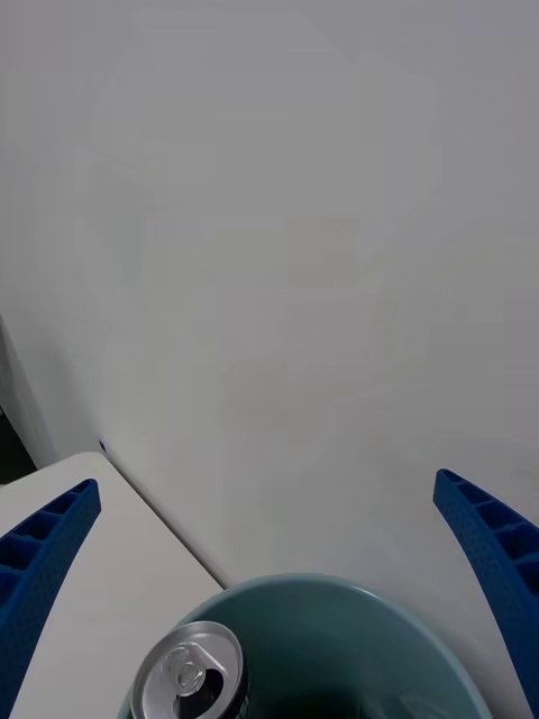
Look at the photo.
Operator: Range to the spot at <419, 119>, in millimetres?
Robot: 175 mm.
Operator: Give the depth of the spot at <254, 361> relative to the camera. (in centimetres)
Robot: 32.7 cm.
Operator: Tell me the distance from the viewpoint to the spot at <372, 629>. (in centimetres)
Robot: 24.7 cm.
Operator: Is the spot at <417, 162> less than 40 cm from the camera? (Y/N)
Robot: Y.
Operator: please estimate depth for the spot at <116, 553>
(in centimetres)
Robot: 55.9 cm.
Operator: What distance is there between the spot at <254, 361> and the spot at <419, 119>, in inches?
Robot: 7.6 in.
